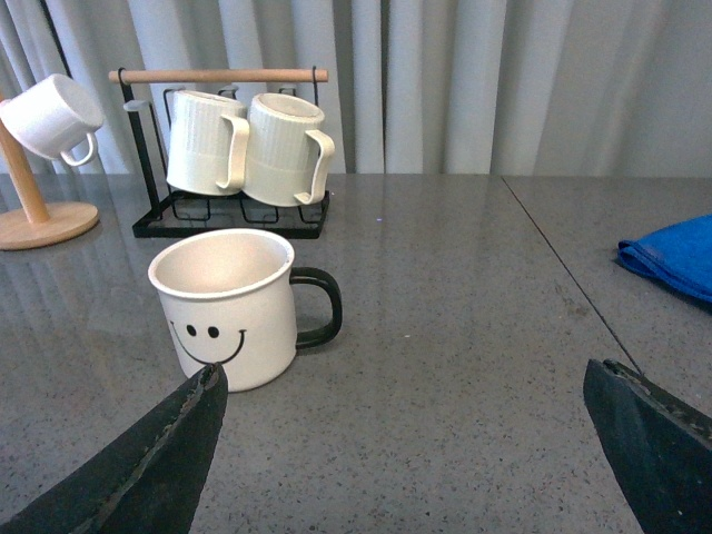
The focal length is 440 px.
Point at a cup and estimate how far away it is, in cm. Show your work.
Position in the image: (218, 325)
Edges: (170, 331), (327, 274)
Span in pixels = √((327 - 170)² + (331 - 274)²) = 167 px
Physical span ≈ 11.1 cm
Distance from the camera = focal length · physical span / span in pixels = 440 · 11.1 / 167 = 29.2 cm
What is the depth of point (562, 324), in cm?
37.1
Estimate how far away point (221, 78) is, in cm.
49.2
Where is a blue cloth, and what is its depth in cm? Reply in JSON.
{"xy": [673, 255], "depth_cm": 42.5}
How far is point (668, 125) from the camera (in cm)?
69.1
